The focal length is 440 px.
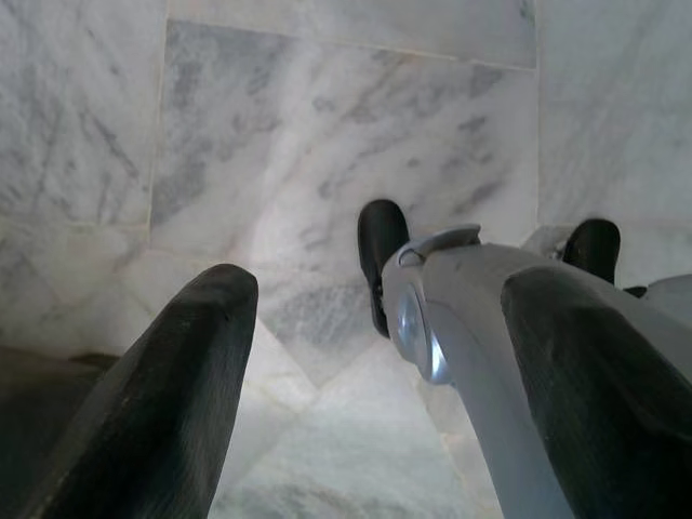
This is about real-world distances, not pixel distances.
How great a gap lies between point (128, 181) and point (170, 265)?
0.130m

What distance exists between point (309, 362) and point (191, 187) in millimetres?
298

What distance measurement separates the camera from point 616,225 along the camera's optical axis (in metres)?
0.604

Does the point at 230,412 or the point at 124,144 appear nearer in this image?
the point at 230,412

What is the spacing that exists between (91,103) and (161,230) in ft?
0.642

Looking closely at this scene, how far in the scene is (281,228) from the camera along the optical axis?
612 millimetres

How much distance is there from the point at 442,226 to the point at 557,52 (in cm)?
27.4

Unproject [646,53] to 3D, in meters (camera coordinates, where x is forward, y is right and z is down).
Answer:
(0.577, 0.395, -0.275)

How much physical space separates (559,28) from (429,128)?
21.3 cm

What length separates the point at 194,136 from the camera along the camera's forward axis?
597 mm

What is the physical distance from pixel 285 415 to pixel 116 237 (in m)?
0.354

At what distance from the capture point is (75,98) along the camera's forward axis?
59.5 cm

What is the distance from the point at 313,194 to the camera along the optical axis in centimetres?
60.4

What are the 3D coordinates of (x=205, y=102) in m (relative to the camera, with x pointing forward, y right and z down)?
(0.590, -0.192, -0.214)

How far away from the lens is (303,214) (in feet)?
1.996

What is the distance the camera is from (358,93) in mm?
585

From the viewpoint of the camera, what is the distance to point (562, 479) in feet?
0.250

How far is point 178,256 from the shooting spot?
2.032 ft

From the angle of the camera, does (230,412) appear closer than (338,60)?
Yes

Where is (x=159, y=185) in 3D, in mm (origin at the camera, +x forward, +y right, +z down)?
(607, -262, -104)
